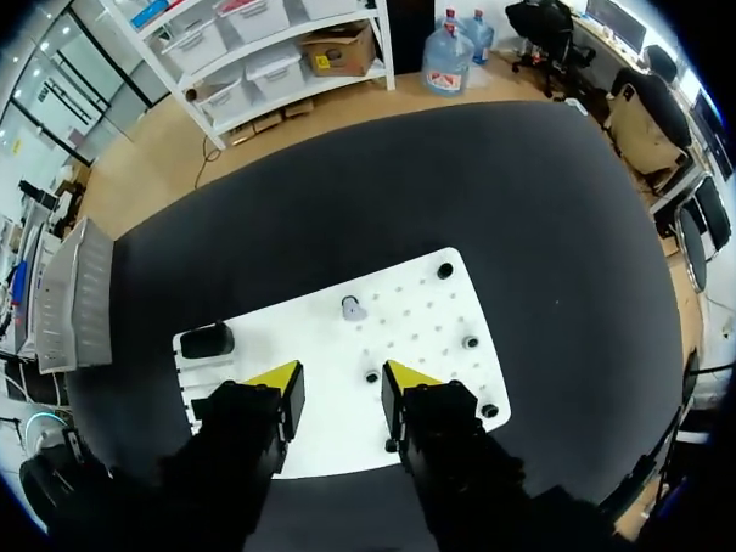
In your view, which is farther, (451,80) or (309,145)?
(451,80)

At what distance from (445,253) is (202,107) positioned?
5.121 ft

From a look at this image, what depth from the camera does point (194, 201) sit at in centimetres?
27.1

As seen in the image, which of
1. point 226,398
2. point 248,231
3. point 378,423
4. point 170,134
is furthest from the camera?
point 170,134

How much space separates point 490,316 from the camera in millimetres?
198

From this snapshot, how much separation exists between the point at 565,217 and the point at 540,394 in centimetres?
18.1

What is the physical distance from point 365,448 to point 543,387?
0.162m

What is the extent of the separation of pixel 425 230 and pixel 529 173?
0.492 ft

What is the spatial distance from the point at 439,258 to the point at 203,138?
2.018 metres

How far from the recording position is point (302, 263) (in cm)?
22.8

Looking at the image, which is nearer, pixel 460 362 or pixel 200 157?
pixel 460 362

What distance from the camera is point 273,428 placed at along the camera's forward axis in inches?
2.66

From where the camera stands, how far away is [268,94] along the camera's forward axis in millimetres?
1103

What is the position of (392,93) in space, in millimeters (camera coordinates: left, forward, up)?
(-171, 1306, 1138)

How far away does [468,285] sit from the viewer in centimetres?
20.2

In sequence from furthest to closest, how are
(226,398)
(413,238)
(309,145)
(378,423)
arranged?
(309,145), (413,238), (378,423), (226,398)

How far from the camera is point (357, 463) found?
16.9cm

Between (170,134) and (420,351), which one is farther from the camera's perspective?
(170,134)

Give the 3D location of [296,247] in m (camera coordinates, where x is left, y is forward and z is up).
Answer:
(0.067, 0.233, 0.027)

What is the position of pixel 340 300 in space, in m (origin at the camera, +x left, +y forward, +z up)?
(0.023, 0.208, -0.020)

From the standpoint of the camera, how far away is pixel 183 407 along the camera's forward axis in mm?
200

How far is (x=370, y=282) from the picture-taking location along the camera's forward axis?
210 mm

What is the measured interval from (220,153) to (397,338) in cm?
171.6
